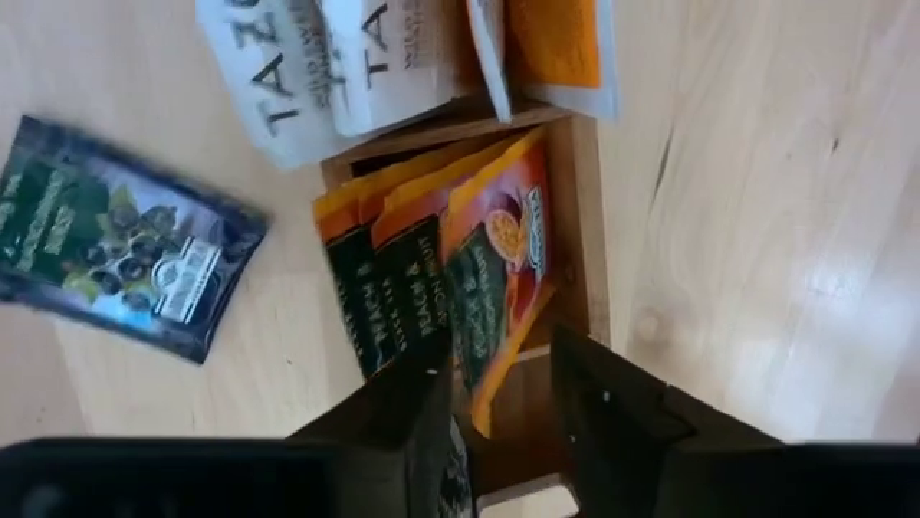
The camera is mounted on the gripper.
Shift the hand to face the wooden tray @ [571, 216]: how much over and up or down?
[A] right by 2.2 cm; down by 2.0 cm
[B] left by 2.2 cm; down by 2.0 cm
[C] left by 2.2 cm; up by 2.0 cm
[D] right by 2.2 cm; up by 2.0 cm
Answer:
D
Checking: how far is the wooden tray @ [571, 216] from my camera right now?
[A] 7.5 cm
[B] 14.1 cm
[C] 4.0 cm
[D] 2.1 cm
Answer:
B
